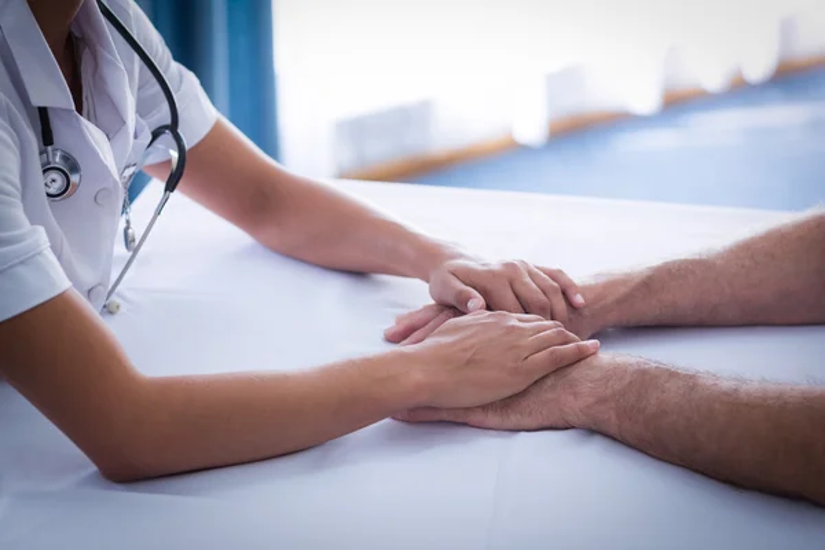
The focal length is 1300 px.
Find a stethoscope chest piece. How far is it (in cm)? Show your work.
Location: (59, 173)
Edges: (52, 147), (63, 198)
Apparent span = √((63 - 52)² + (198 - 147)²) = 52 px
True span ≈ 4.6 cm
Depth = focal length × true span / apparent span = 1300 × 4.6 / 52 = 115.0 cm
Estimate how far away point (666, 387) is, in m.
1.148
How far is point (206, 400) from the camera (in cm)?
109.5
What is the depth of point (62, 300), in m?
1.043
